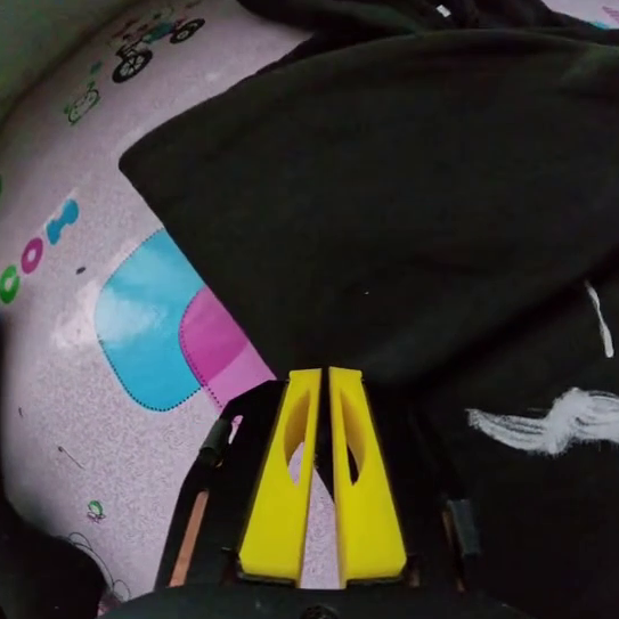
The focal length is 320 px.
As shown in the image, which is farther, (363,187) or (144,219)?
(144,219)

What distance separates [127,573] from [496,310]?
376 millimetres

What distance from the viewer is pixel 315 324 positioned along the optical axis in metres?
0.192

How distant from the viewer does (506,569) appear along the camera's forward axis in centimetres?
15.9

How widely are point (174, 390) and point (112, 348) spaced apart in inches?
2.81

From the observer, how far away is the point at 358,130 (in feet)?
0.693

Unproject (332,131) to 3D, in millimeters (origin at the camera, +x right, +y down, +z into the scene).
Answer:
(15, -127, 214)

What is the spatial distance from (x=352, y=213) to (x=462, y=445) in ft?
0.539

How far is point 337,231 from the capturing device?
0.197 m

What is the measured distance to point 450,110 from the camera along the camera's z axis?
8.17 inches

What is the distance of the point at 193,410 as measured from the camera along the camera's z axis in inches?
8.66

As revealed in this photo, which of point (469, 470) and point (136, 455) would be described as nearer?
point (469, 470)

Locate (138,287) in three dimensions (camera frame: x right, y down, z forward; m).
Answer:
(-0.138, -0.022, 0.243)

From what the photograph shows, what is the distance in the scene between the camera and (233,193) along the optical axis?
0.701ft

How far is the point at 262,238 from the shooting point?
205 mm

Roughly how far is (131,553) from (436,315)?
317 mm

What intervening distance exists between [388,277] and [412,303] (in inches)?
0.83

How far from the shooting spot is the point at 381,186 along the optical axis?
199mm

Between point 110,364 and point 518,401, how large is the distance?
1.030ft

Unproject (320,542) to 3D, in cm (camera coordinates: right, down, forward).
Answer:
(0.8, 16.6, 19.0)
